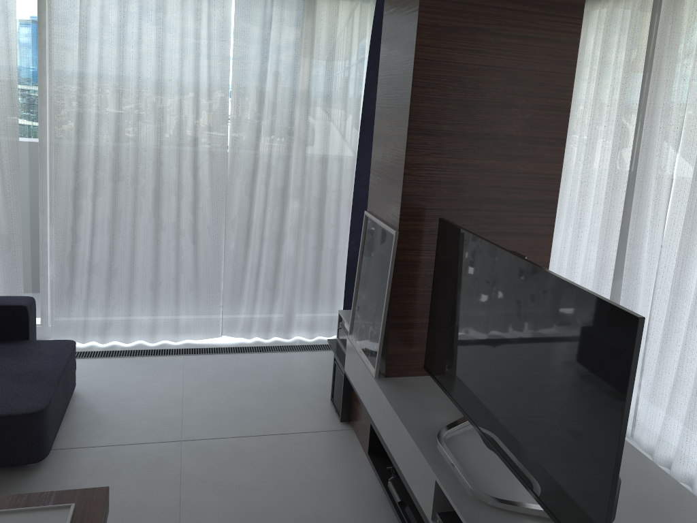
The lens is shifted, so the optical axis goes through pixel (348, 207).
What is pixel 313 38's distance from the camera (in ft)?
13.4

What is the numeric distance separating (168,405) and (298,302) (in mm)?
1297

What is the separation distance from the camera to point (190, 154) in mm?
4039

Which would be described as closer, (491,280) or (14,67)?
(491,280)

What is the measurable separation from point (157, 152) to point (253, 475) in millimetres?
2126

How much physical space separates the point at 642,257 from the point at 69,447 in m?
3.15

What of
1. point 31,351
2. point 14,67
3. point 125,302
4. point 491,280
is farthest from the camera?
point 125,302

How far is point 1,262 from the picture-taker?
3.93m

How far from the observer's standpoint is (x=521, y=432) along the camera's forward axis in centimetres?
194

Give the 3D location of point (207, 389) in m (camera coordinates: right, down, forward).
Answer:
(-0.85, 1.09, 3.62)

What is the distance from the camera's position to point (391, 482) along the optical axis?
2554 mm

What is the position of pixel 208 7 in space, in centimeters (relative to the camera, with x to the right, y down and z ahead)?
(-90, -128, 386)

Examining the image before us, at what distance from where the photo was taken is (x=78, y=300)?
159 inches

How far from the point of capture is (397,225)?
270 cm

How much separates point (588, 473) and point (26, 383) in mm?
2574

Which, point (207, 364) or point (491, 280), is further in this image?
point (207, 364)

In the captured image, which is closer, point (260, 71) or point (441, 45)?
point (441, 45)

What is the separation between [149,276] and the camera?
413cm

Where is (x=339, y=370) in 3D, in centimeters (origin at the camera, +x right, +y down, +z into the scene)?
(-5, 92, 340)

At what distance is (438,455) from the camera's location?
2.20 m

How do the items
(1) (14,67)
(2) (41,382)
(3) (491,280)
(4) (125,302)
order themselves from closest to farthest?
1. (3) (491,280)
2. (2) (41,382)
3. (1) (14,67)
4. (4) (125,302)

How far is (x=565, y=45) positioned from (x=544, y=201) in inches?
28.2

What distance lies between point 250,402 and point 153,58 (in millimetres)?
2237
